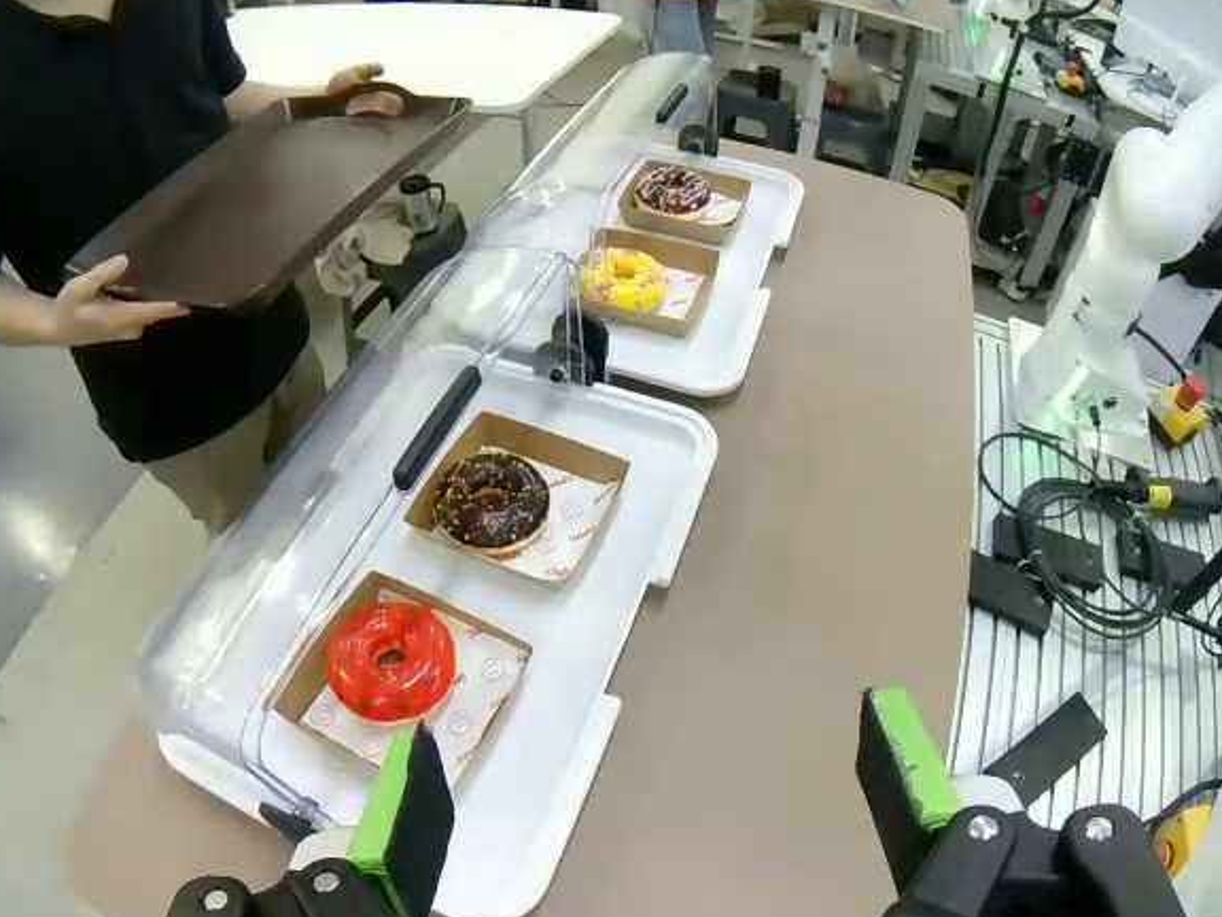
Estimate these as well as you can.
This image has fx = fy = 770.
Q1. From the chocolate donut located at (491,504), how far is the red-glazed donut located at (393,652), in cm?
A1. roughly 14.5 centimetres

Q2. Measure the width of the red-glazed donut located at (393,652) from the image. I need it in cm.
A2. roughly 8.9 centimetres

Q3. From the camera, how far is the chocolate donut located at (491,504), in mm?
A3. roughly 606 millimetres

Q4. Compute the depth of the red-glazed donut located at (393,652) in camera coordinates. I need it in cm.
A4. roughly 52.7 centimetres

